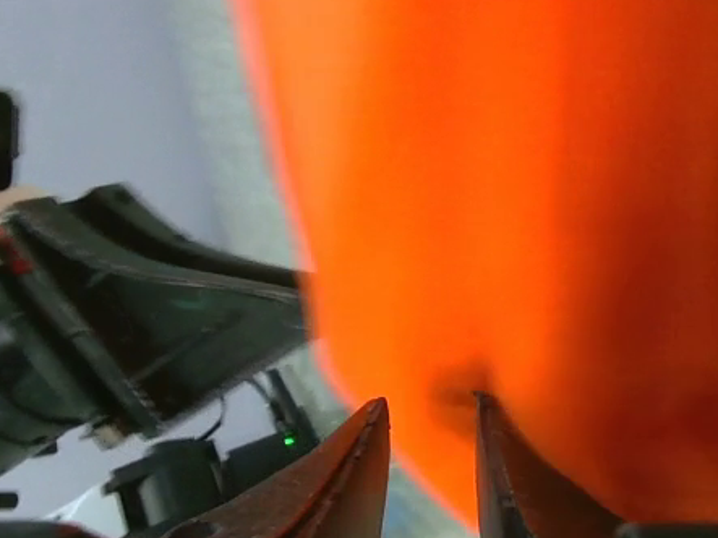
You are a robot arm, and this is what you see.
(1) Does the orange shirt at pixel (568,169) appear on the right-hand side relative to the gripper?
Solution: yes
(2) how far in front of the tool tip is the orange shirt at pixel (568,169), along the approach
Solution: 0.011 meters
